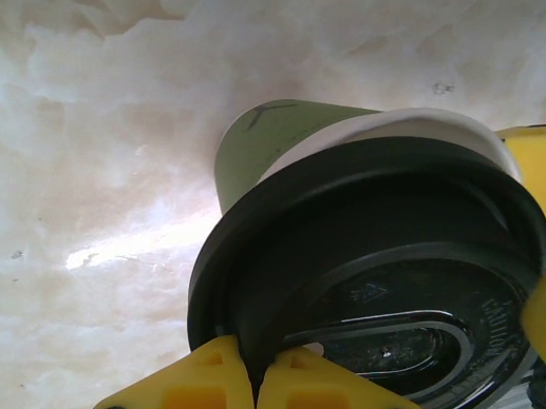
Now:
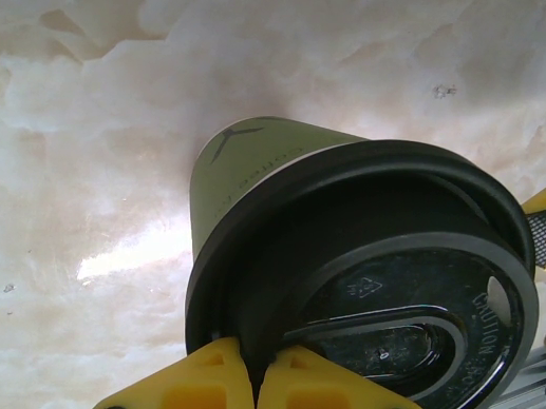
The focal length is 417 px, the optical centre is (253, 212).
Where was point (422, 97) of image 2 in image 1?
[423, 92]
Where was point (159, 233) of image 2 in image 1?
[167, 209]
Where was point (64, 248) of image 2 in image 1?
[74, 218]
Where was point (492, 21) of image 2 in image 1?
[491, 24]
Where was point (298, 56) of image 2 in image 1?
[308, 45]
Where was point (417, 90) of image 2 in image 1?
[418, 85]
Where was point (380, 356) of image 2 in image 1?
moved
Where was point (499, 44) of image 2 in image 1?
[496, 47]
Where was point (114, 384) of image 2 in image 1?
[112, 358]
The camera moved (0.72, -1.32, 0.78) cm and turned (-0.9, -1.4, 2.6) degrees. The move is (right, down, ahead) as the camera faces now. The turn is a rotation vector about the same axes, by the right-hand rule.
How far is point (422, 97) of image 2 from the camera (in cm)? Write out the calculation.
Match in image 1: (423, 92)
Lens distortion: small
With the camera's turn undone = (423, 92) rotated by (0.9, 1.4, -2.6) degrees = (430, 76)
Parallax in y = 76 - 97 = -21 px
Pixels from centre = 76 - 212 = -136 px
Depth = (focal length · move down - pixels from centre · move ahead) / parallax = (417 · (-1.32) - (-136) · 0.78) / (-21) = (-550.44 - (-106.08)) / (-21) = -444.36 / (-21) = 21.2 cm
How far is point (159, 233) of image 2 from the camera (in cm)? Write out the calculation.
Match in image 1: (167, 209)
Lens distortion: small
With the camera's turn undone = (167, 209) rotated by (0.9, 1.4, -2.6) degrees = (177, 206)
Parallax in y = 206 - 233 = -27 px
Pixels from centre = 206 - 212 = -6 px
Depth = (focal length · move down - pixels from centre · move ahead) / parallax = (417 · (-1.32) - (-6) · 0.78) / (-27) = (-550.44 - (-4.68)) / (-27) = -545.76 / (-27) = 20.2 cm
